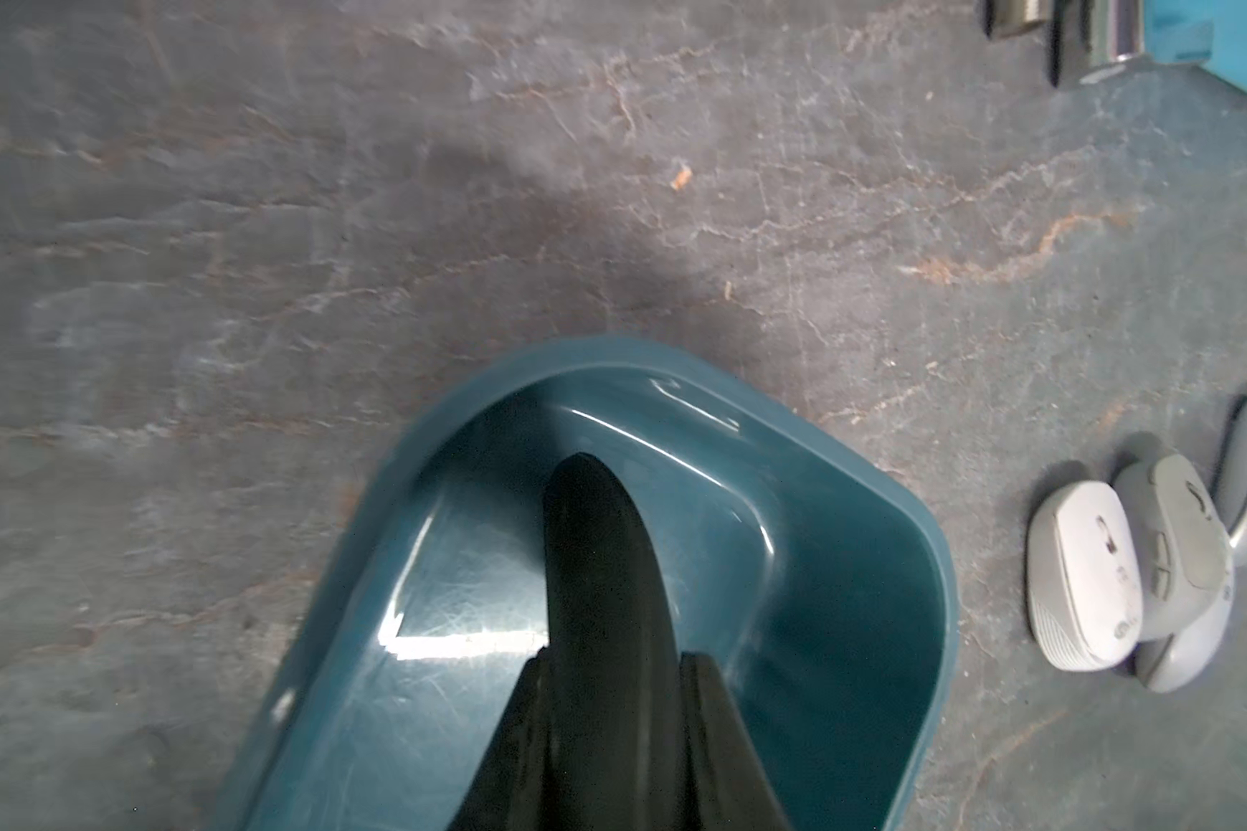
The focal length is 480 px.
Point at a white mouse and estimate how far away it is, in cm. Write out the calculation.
Pixel: (1081, 553)
Edges: (1071, 485), (1094, 670)
Size in the image = √((1094 - 1071)² + (670 - 485)²) = 186 px
Real size ≈ 9.0 cm
Distance from the camera = focal length × real size / size in the image = 480 × 9.0 / 186 = 23.2 cm
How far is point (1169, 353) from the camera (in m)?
0.287
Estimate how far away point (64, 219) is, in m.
0.112
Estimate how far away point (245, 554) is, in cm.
13.1
